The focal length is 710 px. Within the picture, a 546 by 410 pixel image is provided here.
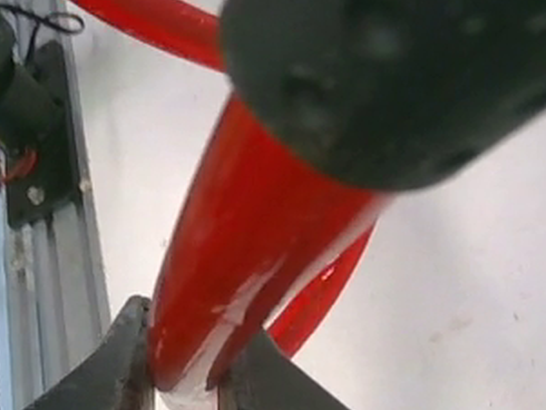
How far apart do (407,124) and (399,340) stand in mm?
343

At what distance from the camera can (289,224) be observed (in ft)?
0.202

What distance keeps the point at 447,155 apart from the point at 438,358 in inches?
13.05

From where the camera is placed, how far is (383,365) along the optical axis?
375 mm

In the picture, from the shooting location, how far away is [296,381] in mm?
95

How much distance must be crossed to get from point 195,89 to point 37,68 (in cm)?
19.2

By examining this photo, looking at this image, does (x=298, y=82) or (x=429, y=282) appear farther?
(x=429, y=282)

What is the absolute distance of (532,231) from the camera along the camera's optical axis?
1.237ft

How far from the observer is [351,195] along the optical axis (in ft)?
0.185

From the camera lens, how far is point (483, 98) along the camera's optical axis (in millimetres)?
46

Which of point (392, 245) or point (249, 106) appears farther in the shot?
point (392, 245)

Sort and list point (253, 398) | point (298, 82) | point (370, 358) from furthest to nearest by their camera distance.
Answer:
1. point (370, 358)
2. point (253, 398)
3. point (298, 82)

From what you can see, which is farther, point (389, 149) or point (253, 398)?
point (253, 398)

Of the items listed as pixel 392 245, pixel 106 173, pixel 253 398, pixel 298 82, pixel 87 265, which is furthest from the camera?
pixel 106 173

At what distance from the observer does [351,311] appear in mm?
398

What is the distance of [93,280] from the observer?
0.497 meters

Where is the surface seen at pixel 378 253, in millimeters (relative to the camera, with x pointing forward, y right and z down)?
(408, 59, 27)

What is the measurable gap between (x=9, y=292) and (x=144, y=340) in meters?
0.457

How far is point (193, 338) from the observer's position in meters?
0.090

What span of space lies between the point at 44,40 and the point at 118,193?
238mm

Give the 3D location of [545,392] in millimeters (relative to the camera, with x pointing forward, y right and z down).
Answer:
(337, 125, 87)

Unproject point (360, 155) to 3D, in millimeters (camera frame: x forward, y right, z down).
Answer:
(52, 6, -4)
